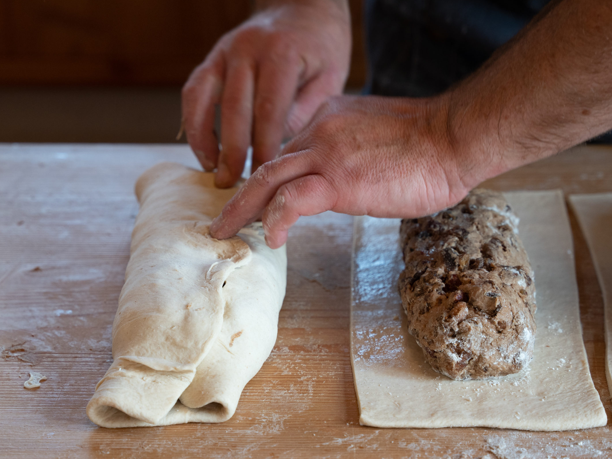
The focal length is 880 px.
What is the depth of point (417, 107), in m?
0.73
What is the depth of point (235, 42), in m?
0.89
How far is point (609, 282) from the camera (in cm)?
81.3
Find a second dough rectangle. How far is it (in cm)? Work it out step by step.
Position in the image: (472, 400)
Edge pixels: (351, 338), (582, 341)
Apparent size = sqrt((582 - 351)**2 + (341 - 338)**2) = 231 px
Actual size ~ 18.7 cm
Distance from the camera = focal length * actual size / apparent size = 880 * 18.7 / 231 = 71.2 cm
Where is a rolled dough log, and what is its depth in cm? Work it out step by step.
Position in the image: (188, 308)
Edge pixels: (168, 423), (212, 174)
Apparent size = sqrt((212 - 168)**2 + (423 - 174)**2) = 253 px
Actual size ~ 19.7 cm
Distance from the camera = focal length * actual size / apparent size = 880 * 19.7 / 253 = 68.5 cm
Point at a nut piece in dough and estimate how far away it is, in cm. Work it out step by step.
Position in the image: (469, 288)
Edge pixels: (457, 204), (482, 378)
Apparent size = sqrt((482 - 457)**2 + (378 - 204)**2) = 176 px
Actual size ~ 14.0 cm
Distance from the camera = focal length * actual size / apparent size = 880 * 14.0 / 176 = 70.0 cm
